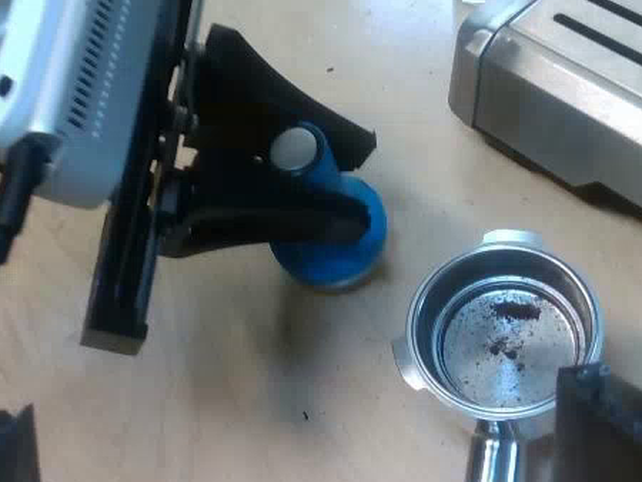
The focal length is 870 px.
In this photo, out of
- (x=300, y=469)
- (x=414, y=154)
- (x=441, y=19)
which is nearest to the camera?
(x=300, y=469)

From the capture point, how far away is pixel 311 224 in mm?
322

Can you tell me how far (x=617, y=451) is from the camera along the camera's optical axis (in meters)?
0.09

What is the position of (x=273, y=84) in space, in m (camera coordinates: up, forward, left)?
(0.058, 0.326, 0.018)

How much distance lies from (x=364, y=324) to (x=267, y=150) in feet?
0.29

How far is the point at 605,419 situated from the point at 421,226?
0.948 ft

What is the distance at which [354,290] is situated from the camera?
37.3 centimetres

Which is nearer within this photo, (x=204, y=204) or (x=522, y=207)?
(x=204, y=204)

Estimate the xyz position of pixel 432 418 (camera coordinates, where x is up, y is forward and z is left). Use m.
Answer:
(-0.067, 0.332, -0.042)

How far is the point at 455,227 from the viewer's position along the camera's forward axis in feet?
1.24

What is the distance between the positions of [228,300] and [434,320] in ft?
0.41

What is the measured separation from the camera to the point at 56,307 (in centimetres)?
41.1

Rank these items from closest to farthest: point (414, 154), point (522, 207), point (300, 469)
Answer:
point (300, 469) < point (522, 207) < point (414, 154)

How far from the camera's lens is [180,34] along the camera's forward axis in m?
0.32

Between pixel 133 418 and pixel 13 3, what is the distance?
194 millimetres

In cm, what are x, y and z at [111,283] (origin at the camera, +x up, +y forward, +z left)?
(-1.4, 27.7, 6.7)

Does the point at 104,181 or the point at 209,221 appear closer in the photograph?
the point at 104,181

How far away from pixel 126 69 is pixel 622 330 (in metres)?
0.21

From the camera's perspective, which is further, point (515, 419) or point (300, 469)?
point (300, 469)

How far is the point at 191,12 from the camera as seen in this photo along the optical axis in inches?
12.99

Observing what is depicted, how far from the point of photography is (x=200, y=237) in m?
0.32

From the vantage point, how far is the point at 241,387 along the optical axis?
360 mm

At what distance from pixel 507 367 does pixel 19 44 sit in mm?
179
